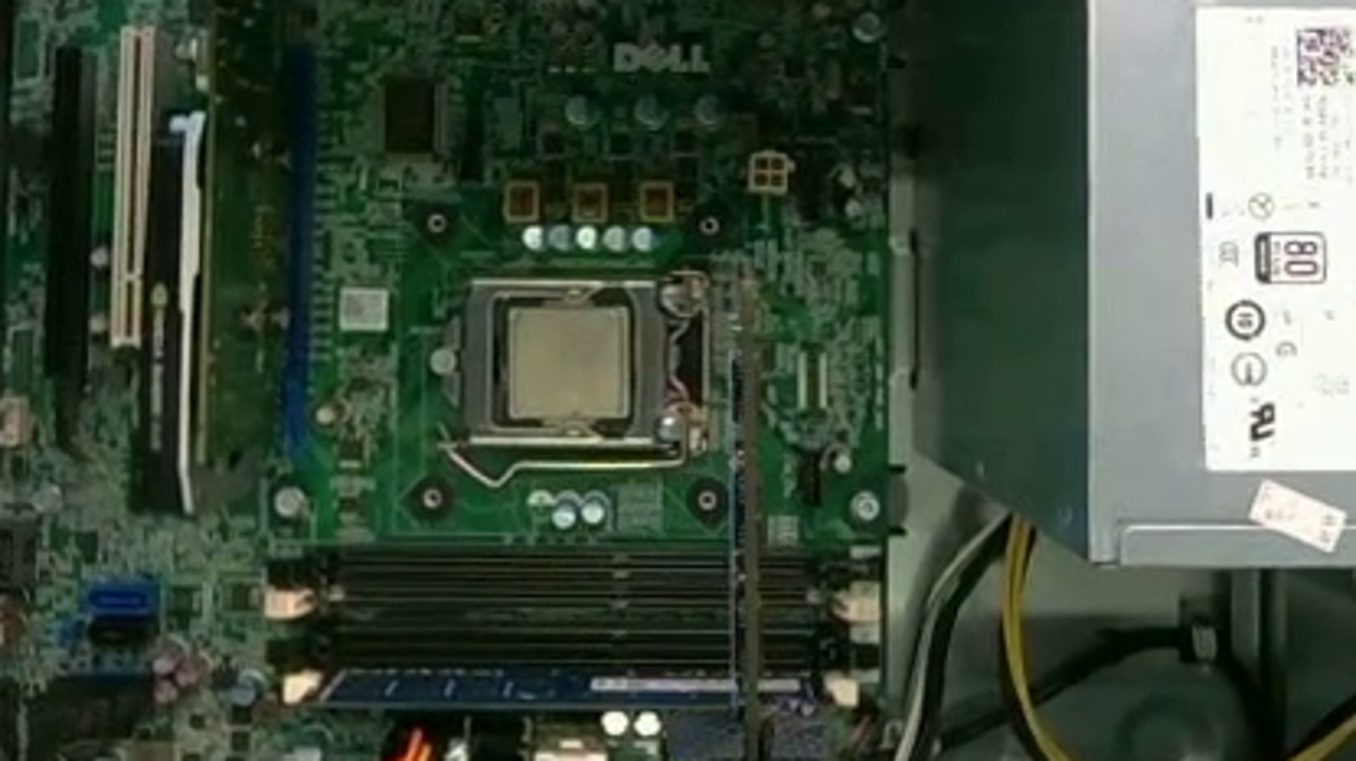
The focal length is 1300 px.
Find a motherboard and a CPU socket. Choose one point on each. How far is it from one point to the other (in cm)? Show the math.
Motherboard: at (449, 315), depth ≈ 35.5 cm
CPU socket: at (563, 370), depth ≈ 35.0 cm
Gap in the image plane ≈ 3.5 cm
Depth gap = 35.5 - 35.0 = 0.5 cm
Distance = √(gap in the image plane² + depth gap²) = √(3.5² + 0.5²) = 3.5 cm
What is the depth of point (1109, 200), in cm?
21.7
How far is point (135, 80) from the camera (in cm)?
34.5
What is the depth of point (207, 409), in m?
0.282
